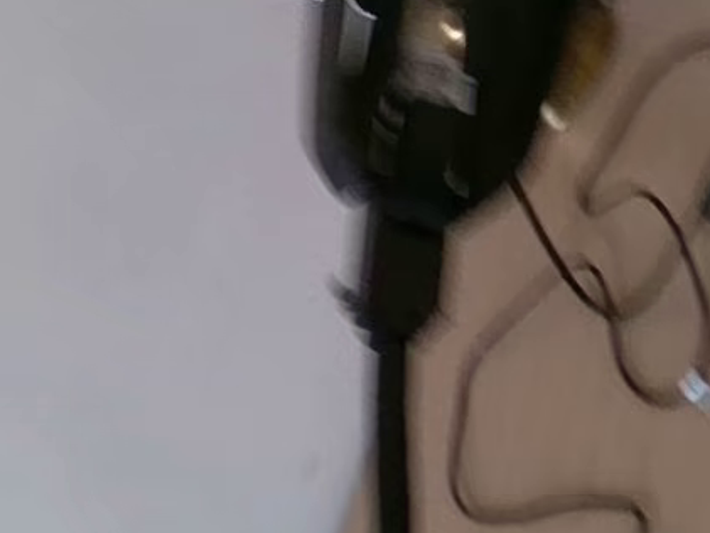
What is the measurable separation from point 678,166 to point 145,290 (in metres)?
0.291

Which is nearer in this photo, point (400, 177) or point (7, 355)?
point (400, 177)

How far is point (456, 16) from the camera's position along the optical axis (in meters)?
0.171

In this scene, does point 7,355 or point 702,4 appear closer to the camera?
point 7,355

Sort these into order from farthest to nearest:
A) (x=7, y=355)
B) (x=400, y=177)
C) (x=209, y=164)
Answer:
1. (x=209, y=164)
2. (x=7, y=355)
3. (x=400, y=177)

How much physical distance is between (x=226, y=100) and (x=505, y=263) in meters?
0.191

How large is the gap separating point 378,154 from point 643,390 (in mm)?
395

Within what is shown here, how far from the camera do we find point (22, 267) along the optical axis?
549mm

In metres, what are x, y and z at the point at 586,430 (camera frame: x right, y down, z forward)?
(0.111, 0.080, 0.546)

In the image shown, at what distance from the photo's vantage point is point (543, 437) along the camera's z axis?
56.3 cm

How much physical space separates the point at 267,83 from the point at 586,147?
19.4 cm

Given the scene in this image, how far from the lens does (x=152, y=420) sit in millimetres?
578

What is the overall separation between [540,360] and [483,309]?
0.217 ft

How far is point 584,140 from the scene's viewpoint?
660mm

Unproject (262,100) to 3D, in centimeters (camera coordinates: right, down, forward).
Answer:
(-5.8, -10.1, 66.5)

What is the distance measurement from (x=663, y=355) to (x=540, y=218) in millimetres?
141

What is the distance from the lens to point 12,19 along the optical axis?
572 millimetres

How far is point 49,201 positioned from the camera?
0.565m

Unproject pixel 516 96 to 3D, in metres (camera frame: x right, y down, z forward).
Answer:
(0.025, -0.026, 0.172)

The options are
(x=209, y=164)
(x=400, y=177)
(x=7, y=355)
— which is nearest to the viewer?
(x=400, y=177)

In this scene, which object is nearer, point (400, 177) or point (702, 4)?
point (400, 177)

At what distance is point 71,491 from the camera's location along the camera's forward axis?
1.780 feet

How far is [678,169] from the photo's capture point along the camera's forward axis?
59.2cm
